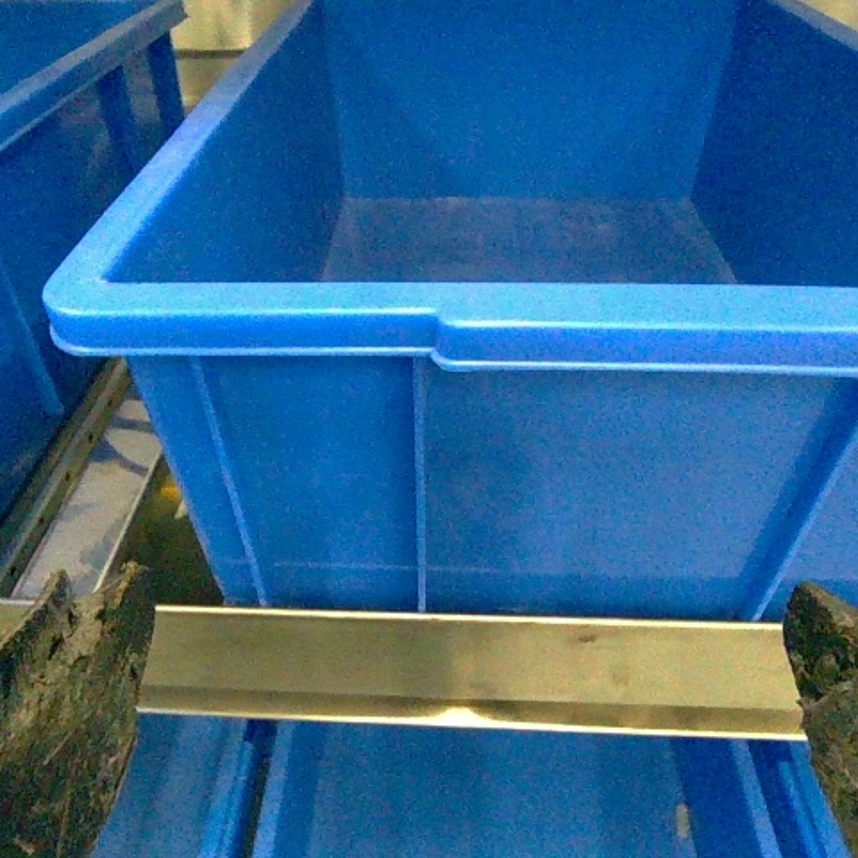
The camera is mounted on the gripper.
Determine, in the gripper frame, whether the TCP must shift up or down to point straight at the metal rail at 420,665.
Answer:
down
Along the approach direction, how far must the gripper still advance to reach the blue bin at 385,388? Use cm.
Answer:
11.5 cm
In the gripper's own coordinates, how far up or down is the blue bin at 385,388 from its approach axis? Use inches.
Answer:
1.0 in down
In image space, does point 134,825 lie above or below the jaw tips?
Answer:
below
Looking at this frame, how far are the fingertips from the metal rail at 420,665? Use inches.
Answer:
7.7 in
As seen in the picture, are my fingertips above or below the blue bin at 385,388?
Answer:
below
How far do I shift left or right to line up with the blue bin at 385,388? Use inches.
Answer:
0.6 in left
